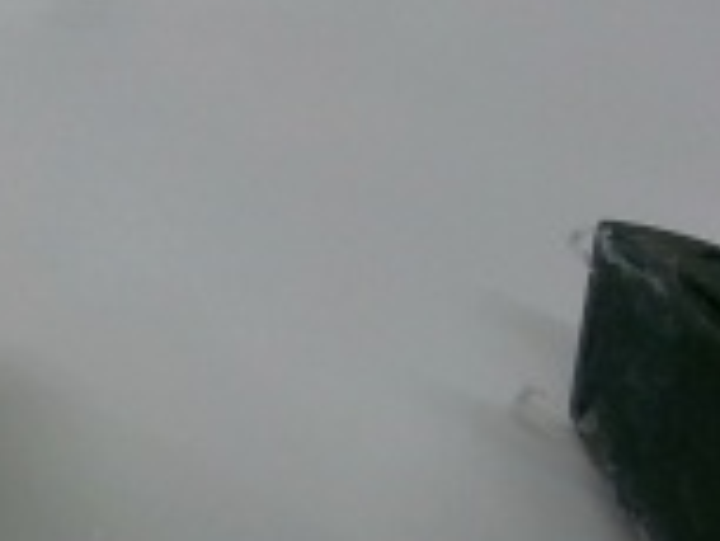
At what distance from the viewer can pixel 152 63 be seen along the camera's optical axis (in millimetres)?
171

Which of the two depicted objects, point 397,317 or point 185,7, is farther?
point 185,7

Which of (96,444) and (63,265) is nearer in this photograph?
(96,444)

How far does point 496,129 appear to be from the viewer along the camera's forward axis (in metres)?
0.167

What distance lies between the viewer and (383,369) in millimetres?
110

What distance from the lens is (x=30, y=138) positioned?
0.152 metres

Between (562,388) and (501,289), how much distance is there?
20 mm

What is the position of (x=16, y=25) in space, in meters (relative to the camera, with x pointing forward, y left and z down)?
(0.175, 0.061, -0.044)

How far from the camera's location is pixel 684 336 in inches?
3.44

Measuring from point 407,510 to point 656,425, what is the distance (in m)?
0.022

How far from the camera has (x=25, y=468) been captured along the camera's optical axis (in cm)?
9.3

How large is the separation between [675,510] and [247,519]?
0.115ft

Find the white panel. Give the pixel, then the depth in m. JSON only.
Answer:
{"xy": [167, 124], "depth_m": 0.159}

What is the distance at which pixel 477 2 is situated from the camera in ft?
0.644

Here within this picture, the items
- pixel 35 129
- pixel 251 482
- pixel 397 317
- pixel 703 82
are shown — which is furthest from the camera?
pixel 703 82

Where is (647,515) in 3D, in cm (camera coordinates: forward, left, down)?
(9.4, -2.3, 2.1)

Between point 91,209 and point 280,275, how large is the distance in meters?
0.029

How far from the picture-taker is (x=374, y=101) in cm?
16.9
